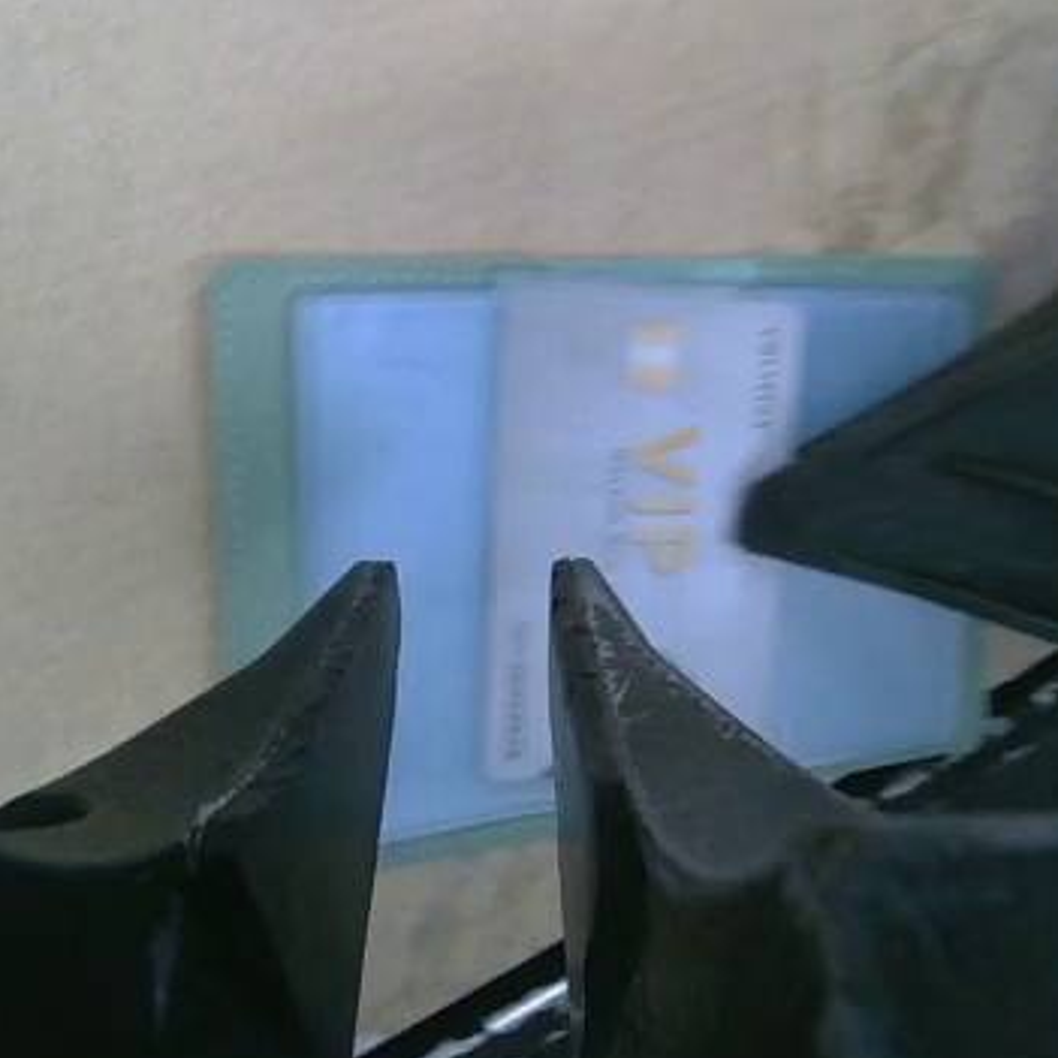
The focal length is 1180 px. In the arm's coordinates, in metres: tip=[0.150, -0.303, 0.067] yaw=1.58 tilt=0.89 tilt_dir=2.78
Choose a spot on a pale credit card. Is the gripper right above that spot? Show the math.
Pale credit card: pixel (646, 396)
Where the gripper would land: (360, 533)
Gap right in the image ≈ 0.048 m
Gap up in the image ≈ 0.022 m
Image right, in the arm's axes = (cos(yaw), sin(yaw)) = (cos(1.58), sin(1.58)) = (-0.009, 1.000)
Image up, in the arm's axes = (-sin(yaw), cos(yaw)) = (-1.000, -0.009)
Move = gap right × image right + gap up × image up = 0.048 × (-0.009, 1.000) + 0.022 × (-1.000, -0.009) = (-0.022, 0.048) m
Target = tip + move = (0.150, -0.303) + (-0.022, 0.048) = (0.128, -0.255) m
Distance to move = √((-0.022)² + 0.048²) = 0.053 m
Lined up (within 0.02 m)? 0.053 ≥ 0.02, so no
